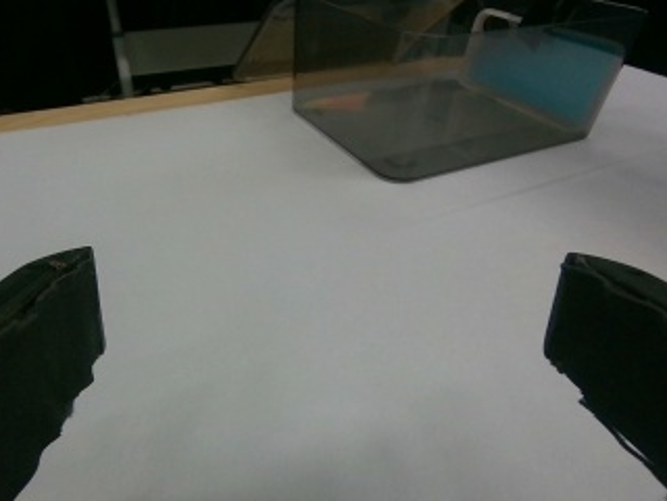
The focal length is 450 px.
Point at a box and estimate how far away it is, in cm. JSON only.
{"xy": [424, 105], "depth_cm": 28.8}
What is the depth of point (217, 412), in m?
0.180
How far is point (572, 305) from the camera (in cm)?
8.3
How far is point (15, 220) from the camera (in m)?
0.279
